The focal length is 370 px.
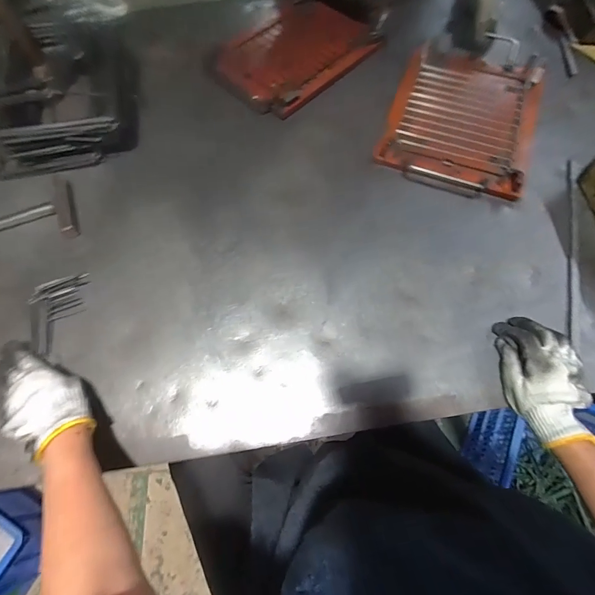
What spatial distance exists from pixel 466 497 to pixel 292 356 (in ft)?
0.863

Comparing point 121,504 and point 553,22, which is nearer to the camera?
point 553,22

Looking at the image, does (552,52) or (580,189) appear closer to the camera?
(580,189)

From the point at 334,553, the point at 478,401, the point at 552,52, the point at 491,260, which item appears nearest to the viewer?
the point at 334,553

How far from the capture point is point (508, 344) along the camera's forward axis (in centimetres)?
48.7

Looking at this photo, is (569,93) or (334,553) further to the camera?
(569,93)

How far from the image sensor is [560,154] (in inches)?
25.25

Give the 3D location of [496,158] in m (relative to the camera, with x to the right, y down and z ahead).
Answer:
(0.326, -0.229, 0.600)

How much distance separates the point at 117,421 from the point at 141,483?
2.480 feet

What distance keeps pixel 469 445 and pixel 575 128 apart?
0.827 metres

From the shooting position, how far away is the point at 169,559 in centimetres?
100.9

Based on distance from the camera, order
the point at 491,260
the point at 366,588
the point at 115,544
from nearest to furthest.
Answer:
the point at 366,588, the point at 115,544, the point at 491,260

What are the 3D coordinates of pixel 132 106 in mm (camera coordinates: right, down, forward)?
(-311, -359, 688)

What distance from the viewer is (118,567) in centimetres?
31.9

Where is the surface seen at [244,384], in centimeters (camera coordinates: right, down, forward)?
(-7.3, 12.0, 50.6)

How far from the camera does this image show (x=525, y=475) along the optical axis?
1.005 metres

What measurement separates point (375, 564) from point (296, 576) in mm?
63

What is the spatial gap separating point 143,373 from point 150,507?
78.7 cm

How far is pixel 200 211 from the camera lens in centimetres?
60.2

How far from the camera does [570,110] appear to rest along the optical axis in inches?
27.77

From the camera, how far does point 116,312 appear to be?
1.786 feet

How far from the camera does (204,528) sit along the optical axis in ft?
1.831

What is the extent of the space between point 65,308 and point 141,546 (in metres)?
0.841
